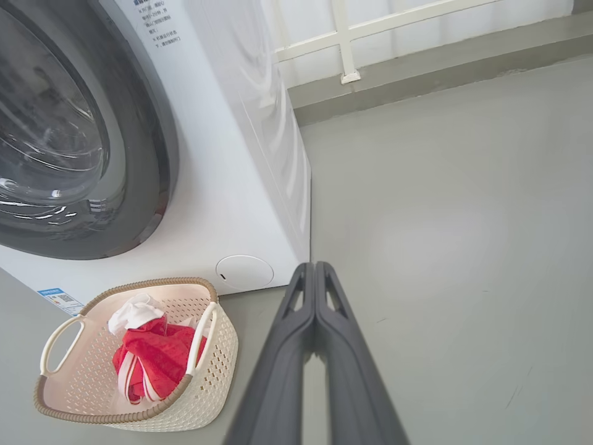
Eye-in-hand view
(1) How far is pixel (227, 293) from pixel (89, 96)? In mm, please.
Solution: About 445 millimeters
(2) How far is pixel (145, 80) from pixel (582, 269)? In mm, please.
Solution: About 711 millimeters
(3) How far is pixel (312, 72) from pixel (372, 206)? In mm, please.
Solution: About 819 millimeters
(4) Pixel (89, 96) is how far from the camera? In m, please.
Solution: About 0.36 meters
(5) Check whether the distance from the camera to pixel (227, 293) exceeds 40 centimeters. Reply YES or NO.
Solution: YES
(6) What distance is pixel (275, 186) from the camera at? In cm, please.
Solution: About 52 centimeters
